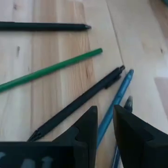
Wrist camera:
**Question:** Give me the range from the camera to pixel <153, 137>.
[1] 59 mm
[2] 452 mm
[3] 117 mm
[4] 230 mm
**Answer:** 1

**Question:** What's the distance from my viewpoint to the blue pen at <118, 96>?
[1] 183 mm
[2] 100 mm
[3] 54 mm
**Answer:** 1

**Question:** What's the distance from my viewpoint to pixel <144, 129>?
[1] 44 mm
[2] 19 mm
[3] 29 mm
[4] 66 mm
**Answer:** 4

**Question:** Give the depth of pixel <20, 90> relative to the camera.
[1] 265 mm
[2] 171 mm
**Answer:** 2

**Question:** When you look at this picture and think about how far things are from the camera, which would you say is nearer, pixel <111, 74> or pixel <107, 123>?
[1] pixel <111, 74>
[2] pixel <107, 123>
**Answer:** 2

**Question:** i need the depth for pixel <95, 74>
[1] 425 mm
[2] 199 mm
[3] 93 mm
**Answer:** 2

